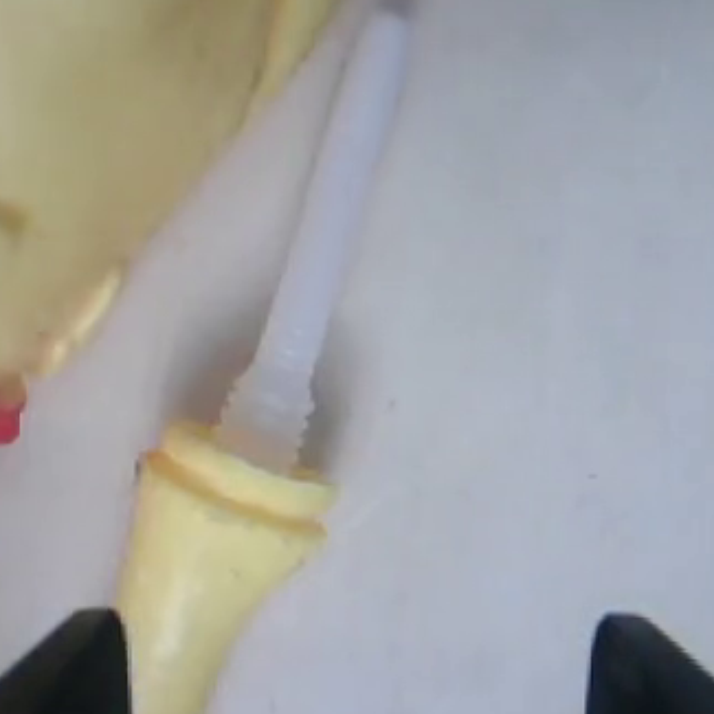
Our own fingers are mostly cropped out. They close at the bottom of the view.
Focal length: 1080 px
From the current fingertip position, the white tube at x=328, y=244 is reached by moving 0.7 centimeters to the left, 1.9 centimeters up and 14.1 centimeters forward.
